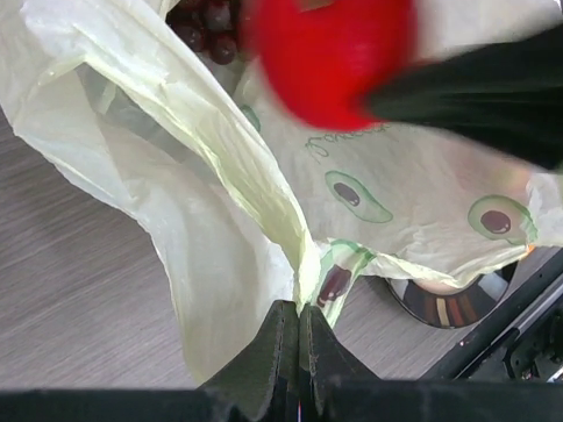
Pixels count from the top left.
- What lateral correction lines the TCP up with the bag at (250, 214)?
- 14 mm left
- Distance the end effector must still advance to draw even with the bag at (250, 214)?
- 20 mm
